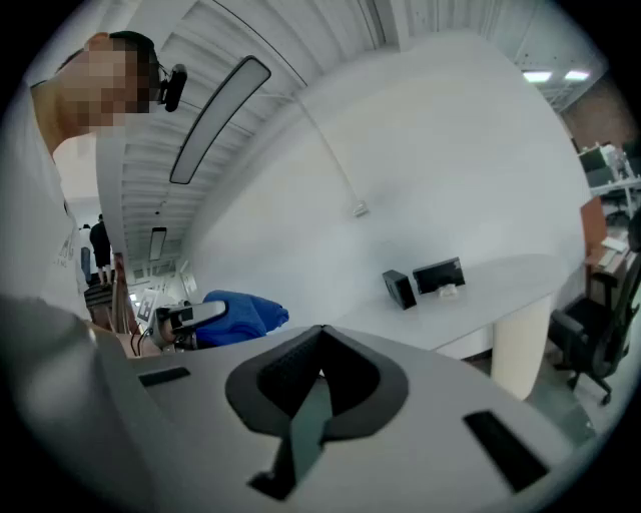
Query: Is the cloth at pixel (238, 314) out past 410 mm from the camera? True or false?
Result: False
Query: I want to know how far pixel (453, 334) is from the camera.
Result: I'd say 345 mm.
Query: What distance separates pixel (266, 184) from the camera?
Result: Looks like 1224 mm.
Query: What's the range from the camera to pixel (225, 188)?
Result: It's roughly 1529 mm from the lens.
Query: How much distance separates the camera from pixel (270, 155)?
Result: I'd estimate 1168 mm.
Query: How far is pixel (354, 294) from where the picture was taken?
Result: Estimated at 1000 mm.
Query: From where this photo was taken, how far away is pixel (278, 245)?
Result: It's 1243 mm away.
